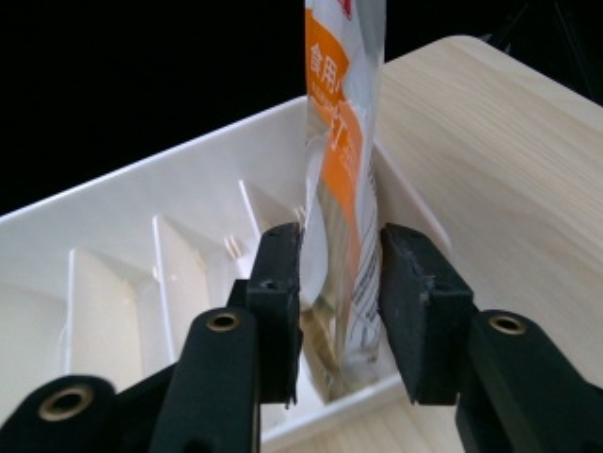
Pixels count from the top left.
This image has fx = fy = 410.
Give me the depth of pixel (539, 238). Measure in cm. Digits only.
24.2

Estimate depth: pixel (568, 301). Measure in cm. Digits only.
21.6

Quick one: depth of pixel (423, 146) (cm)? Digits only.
31.2

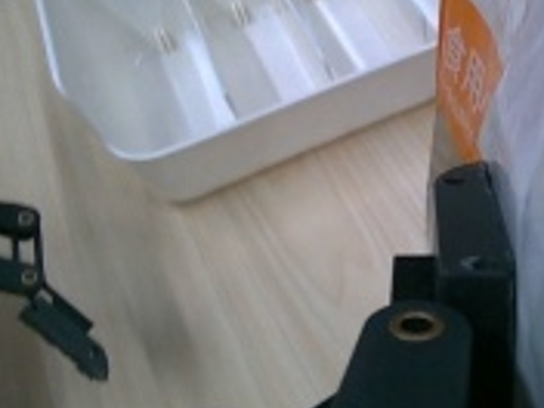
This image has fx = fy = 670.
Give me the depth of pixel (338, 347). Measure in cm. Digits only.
30.7

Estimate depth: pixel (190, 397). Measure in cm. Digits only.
31.4

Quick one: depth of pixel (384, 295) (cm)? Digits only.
31.5

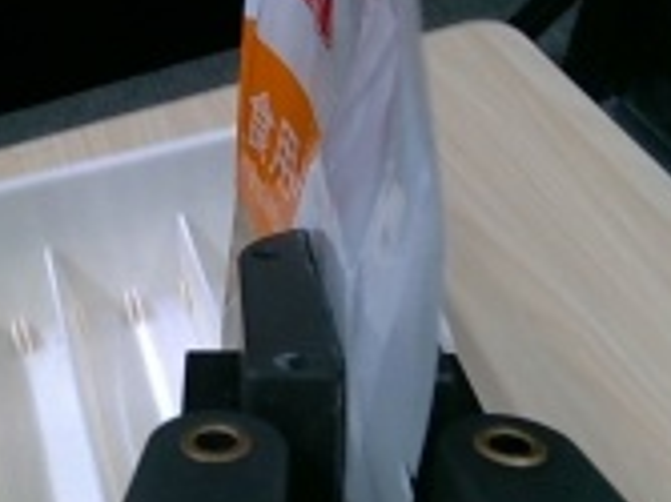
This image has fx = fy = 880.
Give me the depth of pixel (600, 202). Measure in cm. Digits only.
45.8

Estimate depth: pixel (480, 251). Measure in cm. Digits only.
43.4

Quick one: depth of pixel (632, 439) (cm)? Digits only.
37.2

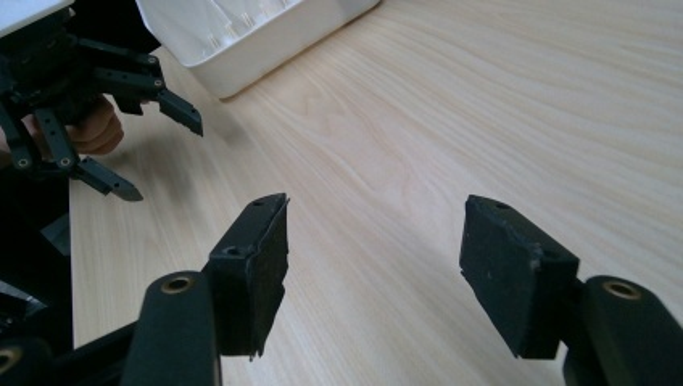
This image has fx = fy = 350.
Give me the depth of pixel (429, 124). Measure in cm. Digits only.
25.2

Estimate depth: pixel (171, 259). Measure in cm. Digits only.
26.0

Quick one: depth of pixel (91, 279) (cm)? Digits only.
27.7

